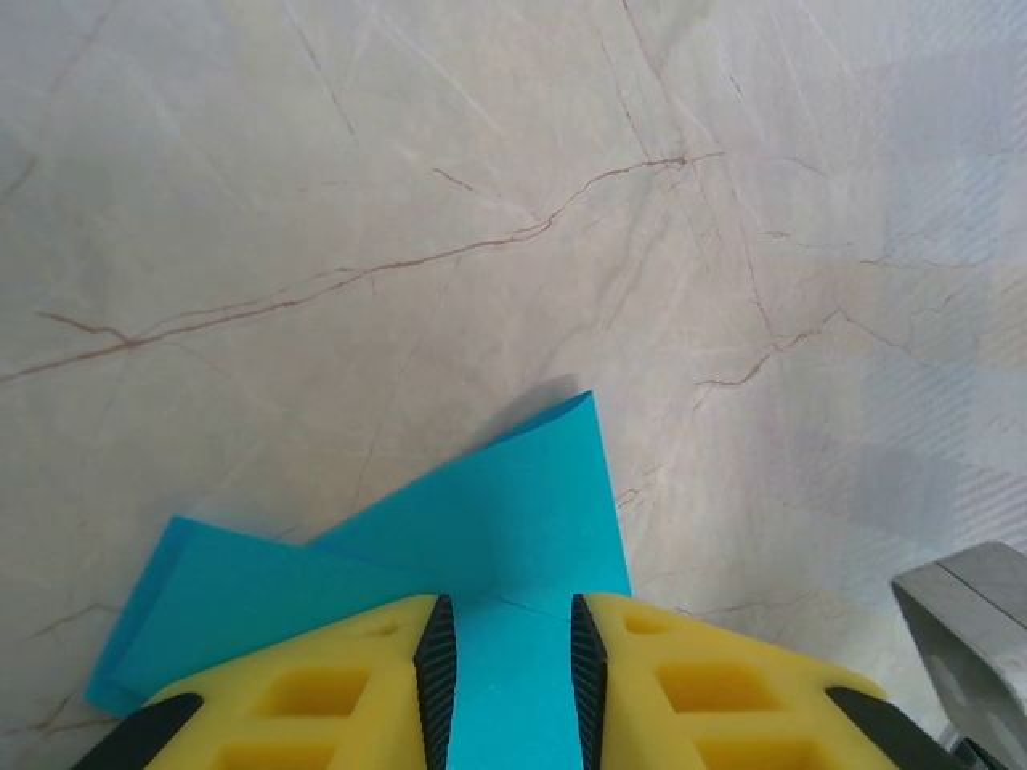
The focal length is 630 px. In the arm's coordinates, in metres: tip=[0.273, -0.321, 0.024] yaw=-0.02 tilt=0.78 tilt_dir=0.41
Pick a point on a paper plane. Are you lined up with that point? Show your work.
Paper plane: pixel (482, 514)
Where the gripper would land, going straight down: (481, 609)
Gap right in the image: about 0.000 m
Gap up in the image: about 0.015 m
Image right, in the arm's axes = (cos(yaw), sin(yaw)) = (cos(-0.02), sin(-0.02)) = (1.000, -0.020)
Image up, in the arm's axes = (-sin(yaw), cos(yaw)) = (0.020, 1.000)
Move = gap right * image right + gap up * image up = 0.000 * (1.000, -0.020) + 0.015 * (0.020, 1.000) = (0.000, 0.015) m
New position = tip + move = (0.273, -0.321) + (0.000, 0.015) = (0.273, -0.306) m
Distance to move = sqrt(0.000^2 + 0.015^2) = 0.015 m
Lined up (within 0.02 m)? 0.015 < 0.02, so yes
